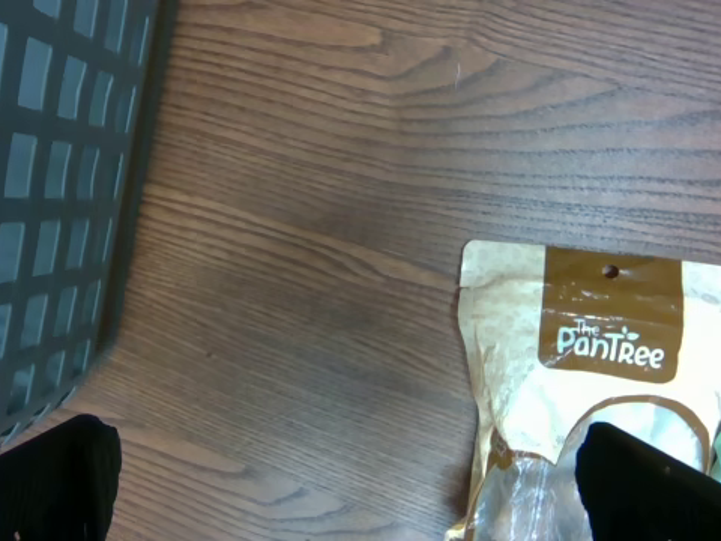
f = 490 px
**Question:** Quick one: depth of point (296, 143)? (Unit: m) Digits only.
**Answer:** 0.292

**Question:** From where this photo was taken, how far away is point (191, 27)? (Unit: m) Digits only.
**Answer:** 0.294

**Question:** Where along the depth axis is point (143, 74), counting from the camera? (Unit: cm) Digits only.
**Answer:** 25.9

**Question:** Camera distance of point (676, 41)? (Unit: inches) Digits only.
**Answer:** 10.1

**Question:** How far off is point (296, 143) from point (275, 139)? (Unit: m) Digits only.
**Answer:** 0.013

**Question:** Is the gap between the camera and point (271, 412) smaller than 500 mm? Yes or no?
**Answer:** Yes

